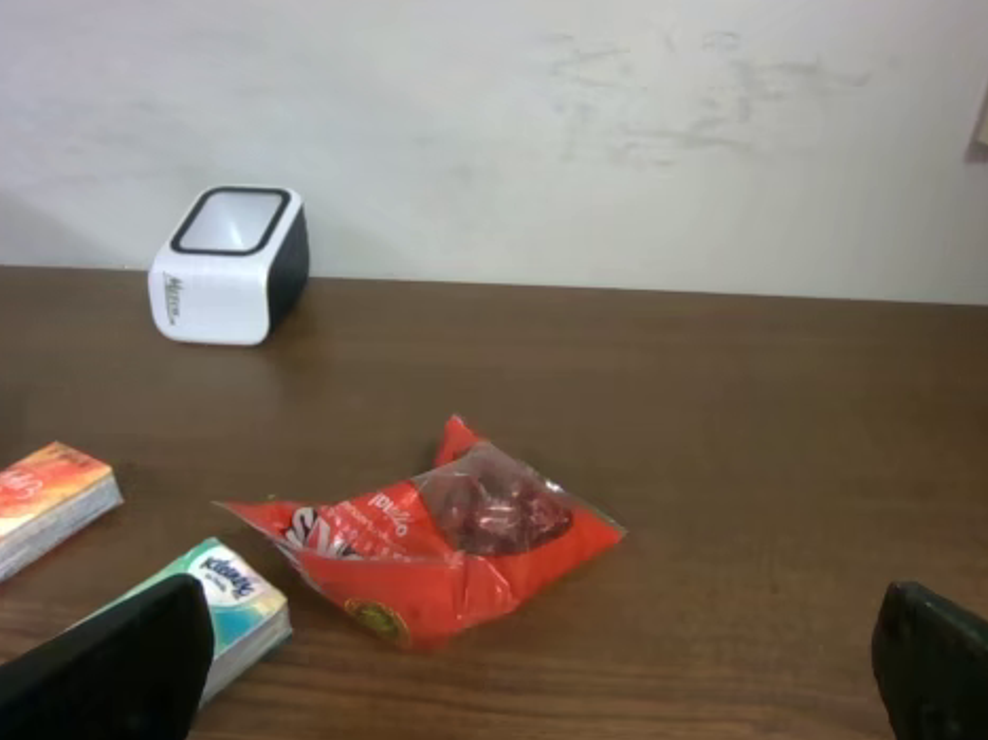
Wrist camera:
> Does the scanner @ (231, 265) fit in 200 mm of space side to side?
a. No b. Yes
b. Yes
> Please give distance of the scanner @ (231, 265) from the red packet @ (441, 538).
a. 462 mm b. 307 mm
b. 307 mm
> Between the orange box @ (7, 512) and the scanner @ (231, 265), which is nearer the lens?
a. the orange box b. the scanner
a. the orange box
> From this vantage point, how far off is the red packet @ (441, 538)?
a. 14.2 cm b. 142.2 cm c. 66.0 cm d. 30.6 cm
d. 30.6 cm
